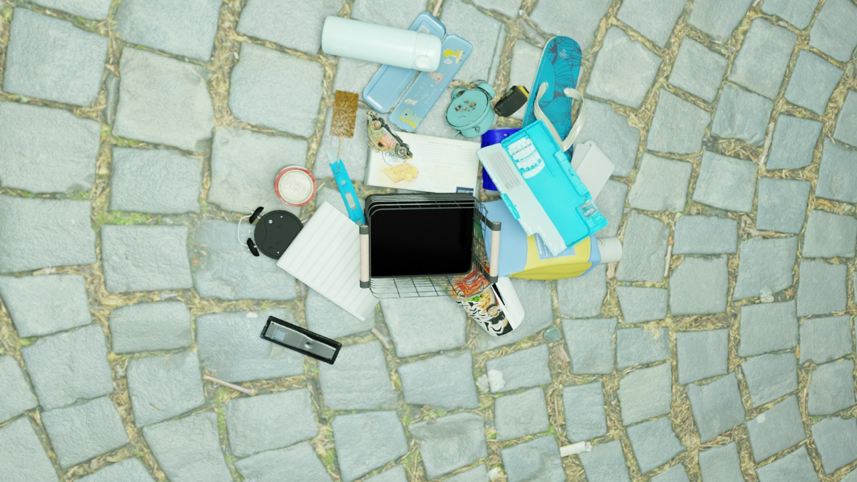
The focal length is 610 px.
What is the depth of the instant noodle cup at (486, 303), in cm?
119.7
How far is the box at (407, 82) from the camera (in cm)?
113.3
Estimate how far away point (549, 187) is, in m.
1.050
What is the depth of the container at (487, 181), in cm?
117.8
